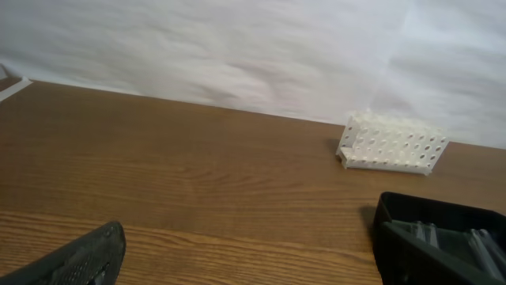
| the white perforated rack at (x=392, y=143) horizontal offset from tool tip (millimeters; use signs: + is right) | 238 |
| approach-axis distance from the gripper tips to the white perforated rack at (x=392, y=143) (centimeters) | 35.5 |
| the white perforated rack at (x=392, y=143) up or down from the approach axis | down |
